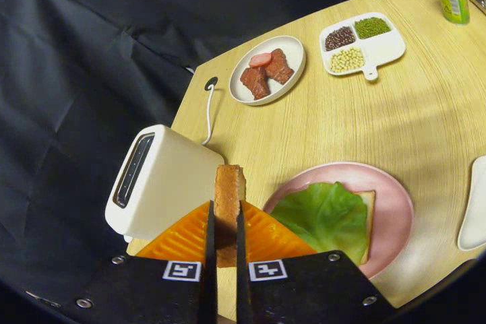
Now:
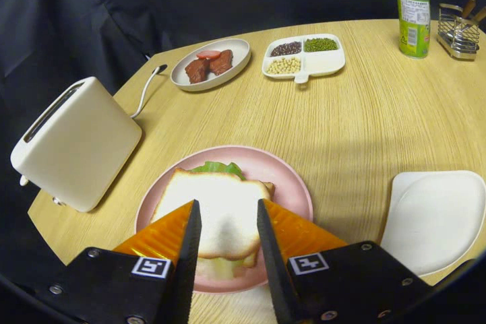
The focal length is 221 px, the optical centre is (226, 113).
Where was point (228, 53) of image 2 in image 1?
[279, 53]
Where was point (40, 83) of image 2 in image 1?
[92, 124]
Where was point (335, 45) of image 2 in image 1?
[386, 25]
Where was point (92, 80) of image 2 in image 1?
[162, 128]
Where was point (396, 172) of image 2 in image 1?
[473, 156]
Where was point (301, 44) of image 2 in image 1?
[352, 29]
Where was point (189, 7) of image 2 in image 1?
[213, 11]
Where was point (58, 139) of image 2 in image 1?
[150, 195]
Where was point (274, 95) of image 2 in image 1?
[346, 95]
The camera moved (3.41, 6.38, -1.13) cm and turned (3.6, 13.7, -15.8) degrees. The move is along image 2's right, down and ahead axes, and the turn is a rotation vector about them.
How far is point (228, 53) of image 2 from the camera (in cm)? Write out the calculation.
Match in image 1: (279, 53)
Lens distortion: too large to triangulate
Estimated depth: about 51.6 cm
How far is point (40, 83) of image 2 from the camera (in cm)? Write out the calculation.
Match in image 1: (92, 124)
Lens distortion: too large to triangulate
Estimated depth: about 70.1 cm
